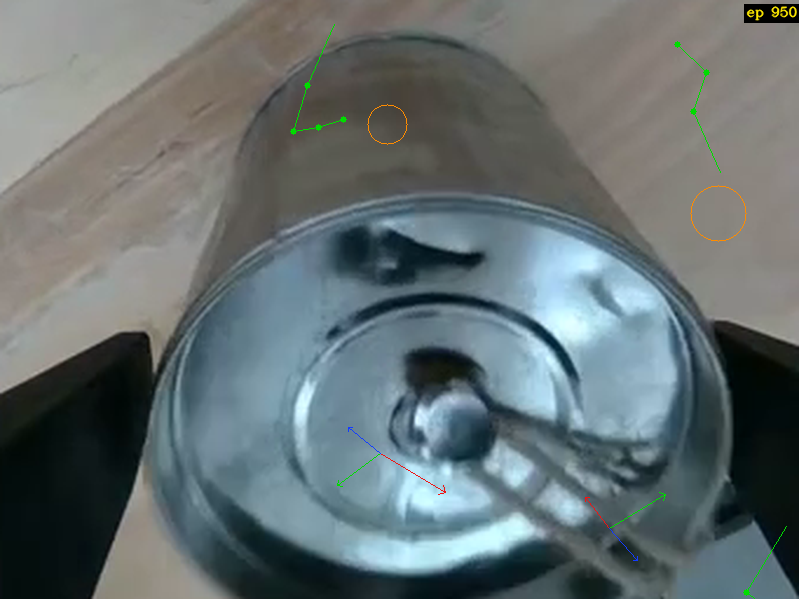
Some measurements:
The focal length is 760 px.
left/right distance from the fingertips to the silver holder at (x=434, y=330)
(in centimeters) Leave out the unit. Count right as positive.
+0.1
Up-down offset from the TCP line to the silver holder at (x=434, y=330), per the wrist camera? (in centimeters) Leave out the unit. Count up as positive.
+1.1
